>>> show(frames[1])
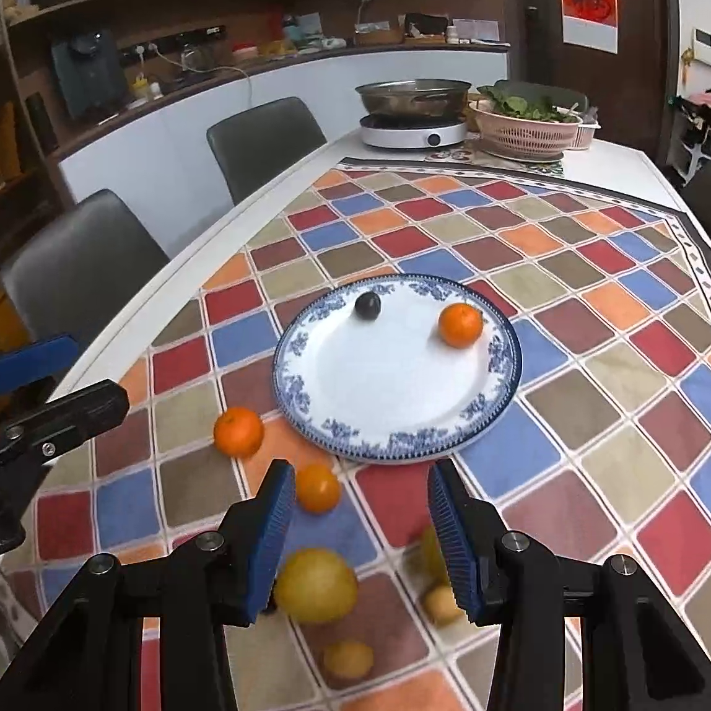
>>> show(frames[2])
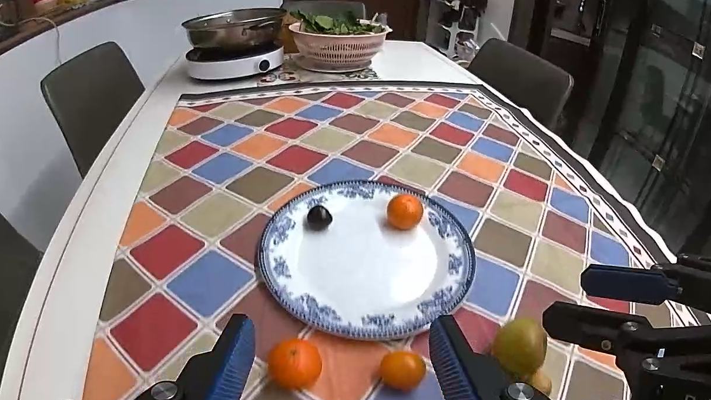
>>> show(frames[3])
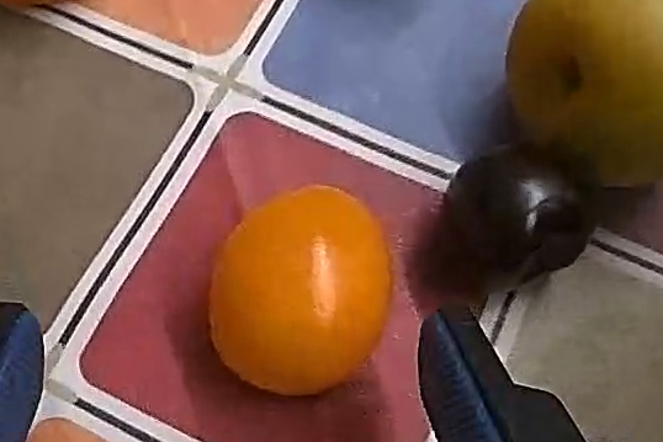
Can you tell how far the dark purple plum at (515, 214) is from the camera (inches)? 5.1 inches
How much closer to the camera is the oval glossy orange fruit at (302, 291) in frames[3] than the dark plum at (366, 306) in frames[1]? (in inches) 9.6 inches
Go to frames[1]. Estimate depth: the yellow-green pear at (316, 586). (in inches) 7.1 inches
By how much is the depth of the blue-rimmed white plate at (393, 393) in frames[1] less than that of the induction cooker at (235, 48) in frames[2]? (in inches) 16.4 inches
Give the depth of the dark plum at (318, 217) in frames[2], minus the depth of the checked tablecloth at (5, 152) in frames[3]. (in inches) 8.6 inches
